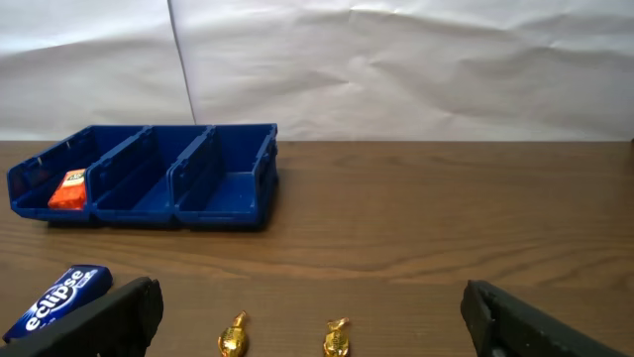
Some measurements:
How far the fingers are from the blue pack seen at (84,283)? Round it. Don't use digits.
twelve inches
Determine the lateral and vertical displacement of the end effector required to align it with the gold-wrapped candy seen at (232,340) in the tool frame. Round it. Don't use digits.
left by three inches / down by six inches
What's the approach distance from the fingertips to the gold-wrapped candy seen at (232,340)? Round it. Don't use digits.
four inches
